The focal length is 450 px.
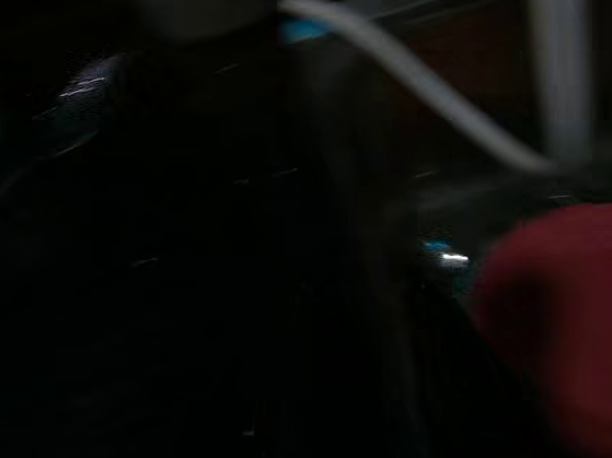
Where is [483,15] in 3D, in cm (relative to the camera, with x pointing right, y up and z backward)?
(13.1, 15.8, -32.6)

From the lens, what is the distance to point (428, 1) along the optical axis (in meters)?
0.316

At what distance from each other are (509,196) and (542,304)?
4.69 inches

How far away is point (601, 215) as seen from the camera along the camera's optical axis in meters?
0.386

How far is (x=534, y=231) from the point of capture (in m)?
0.400

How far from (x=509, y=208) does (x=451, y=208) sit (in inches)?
2.26

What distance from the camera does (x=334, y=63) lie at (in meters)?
0.314

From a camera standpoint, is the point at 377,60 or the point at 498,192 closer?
the point at 377,60

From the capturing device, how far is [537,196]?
0.435m

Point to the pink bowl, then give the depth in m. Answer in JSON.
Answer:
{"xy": [586, 319], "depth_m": 0.347}

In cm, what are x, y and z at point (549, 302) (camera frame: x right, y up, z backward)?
(20.4, -6.1, -36.5)

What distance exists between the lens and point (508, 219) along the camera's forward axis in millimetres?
427

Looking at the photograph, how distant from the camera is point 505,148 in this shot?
0.306 metres

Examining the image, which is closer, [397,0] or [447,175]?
[397,0]

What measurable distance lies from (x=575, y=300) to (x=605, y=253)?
5.3cm

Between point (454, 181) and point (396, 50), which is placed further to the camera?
point (454, 181)

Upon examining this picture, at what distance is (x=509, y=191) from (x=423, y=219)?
0.092 metres

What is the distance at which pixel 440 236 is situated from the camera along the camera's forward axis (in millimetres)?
424
